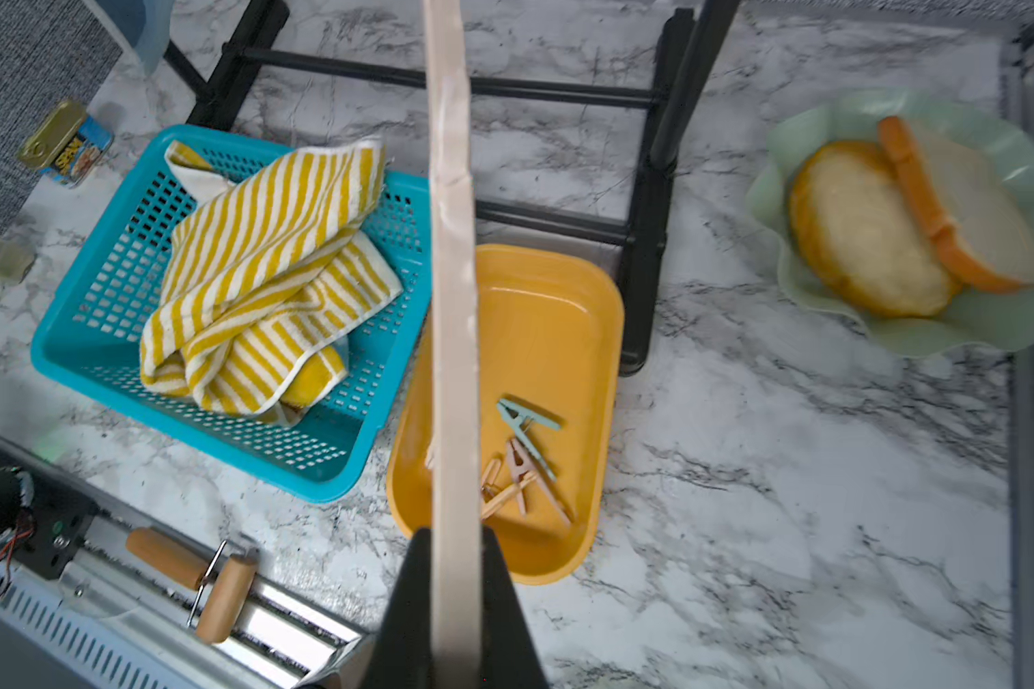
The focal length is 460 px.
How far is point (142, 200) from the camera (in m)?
0.49
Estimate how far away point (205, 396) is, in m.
0.40
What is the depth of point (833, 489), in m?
0.37
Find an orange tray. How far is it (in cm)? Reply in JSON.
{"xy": [547, 299], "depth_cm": 45.8}
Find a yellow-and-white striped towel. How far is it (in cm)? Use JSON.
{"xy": [270, 255], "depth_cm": 39.5}
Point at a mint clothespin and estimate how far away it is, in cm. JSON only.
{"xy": [533, 445], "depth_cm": 40.9}
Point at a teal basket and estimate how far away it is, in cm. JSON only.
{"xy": [50, 355], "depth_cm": 42.7}
